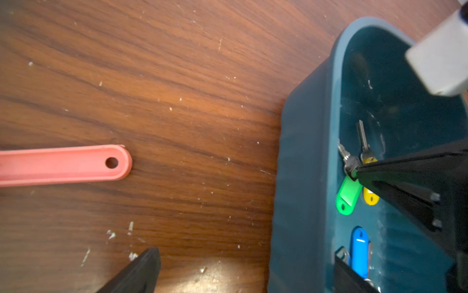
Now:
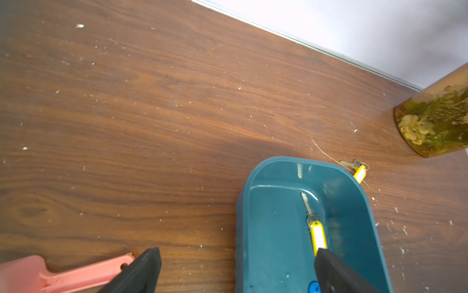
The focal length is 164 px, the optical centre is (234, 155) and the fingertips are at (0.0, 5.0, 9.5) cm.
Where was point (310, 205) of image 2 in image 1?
[366, 136]
